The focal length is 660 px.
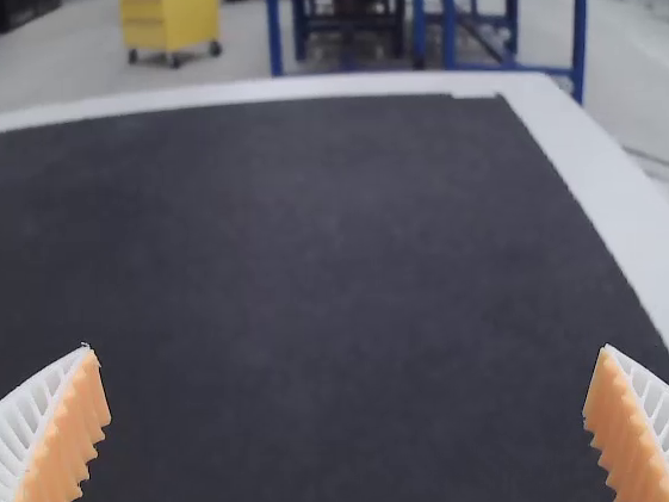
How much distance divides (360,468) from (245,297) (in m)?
0.198

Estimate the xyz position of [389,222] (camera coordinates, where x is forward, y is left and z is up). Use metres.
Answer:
(0.605, -0.050, 0.026)

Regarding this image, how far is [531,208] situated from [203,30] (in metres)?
4.363

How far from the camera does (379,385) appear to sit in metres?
0.407

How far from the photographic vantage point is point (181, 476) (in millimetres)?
343

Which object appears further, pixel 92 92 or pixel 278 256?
pixel 92 92

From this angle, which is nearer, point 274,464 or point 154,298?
point 274,464

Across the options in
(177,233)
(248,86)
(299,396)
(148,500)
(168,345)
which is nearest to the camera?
(148,500)

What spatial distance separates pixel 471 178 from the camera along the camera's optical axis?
68.5 cm

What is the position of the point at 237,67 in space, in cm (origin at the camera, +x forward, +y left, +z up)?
(418.1, 64.1, 122.3)

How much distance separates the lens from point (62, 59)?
4.922m

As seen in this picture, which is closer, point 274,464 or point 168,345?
point 274,464

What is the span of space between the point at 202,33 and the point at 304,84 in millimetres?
3803

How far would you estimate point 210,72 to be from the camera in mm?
4145

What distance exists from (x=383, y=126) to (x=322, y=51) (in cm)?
368.7

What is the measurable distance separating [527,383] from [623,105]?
364.2 centimetres

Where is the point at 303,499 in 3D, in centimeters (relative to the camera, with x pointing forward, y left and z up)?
(32.8, 1.7, -13.1)

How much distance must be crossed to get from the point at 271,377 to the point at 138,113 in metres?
0.707

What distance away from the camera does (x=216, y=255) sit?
0.566 metres

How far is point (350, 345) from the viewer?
445mm

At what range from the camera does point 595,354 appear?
416mm

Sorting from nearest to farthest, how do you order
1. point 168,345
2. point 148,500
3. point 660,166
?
point 148,500 → point 168,345 → point 660,166

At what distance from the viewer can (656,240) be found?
558mm
